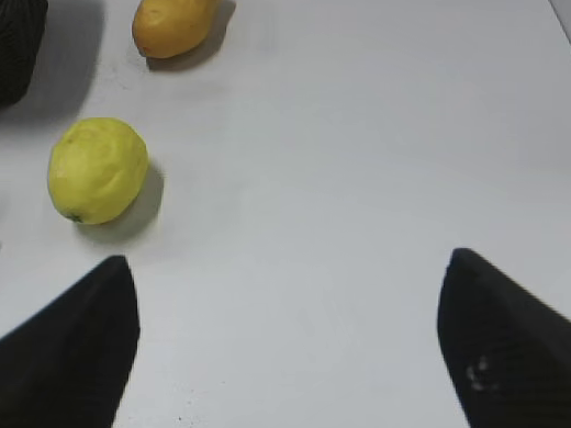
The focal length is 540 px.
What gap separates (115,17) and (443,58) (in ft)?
0.999

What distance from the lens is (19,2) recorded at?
1.244ft

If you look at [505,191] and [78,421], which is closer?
[78,421]

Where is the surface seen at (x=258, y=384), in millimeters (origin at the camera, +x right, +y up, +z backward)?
(-15, -98, -319)

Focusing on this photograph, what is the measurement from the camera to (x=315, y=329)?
0.336 metres

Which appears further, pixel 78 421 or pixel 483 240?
pixel 483 240

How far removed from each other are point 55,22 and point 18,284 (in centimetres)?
26.9

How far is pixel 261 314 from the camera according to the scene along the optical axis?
341 mm

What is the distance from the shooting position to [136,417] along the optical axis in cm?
31.0

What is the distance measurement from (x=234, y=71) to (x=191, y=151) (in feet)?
0.308

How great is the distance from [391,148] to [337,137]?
0.140 feet

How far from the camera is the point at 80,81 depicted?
17.95 inches

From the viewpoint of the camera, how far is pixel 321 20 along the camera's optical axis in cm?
50.0

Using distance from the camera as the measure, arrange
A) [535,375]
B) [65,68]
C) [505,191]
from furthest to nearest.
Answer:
[65,68] > [505,191] > [535,375]

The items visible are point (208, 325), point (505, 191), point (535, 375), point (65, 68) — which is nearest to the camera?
point (535, 375)

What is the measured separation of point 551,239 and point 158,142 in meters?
0.295

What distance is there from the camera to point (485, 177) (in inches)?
15.68

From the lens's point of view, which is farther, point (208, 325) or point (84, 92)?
point (84, 92)

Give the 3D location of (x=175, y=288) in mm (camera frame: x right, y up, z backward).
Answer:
(-71, -47, -352)

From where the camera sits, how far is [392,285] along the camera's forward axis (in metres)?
0.351

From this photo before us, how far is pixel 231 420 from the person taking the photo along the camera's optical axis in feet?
1.012

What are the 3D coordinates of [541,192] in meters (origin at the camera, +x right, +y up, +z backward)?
(0.187, 0.016, -0.391)

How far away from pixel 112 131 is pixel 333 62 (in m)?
0.208
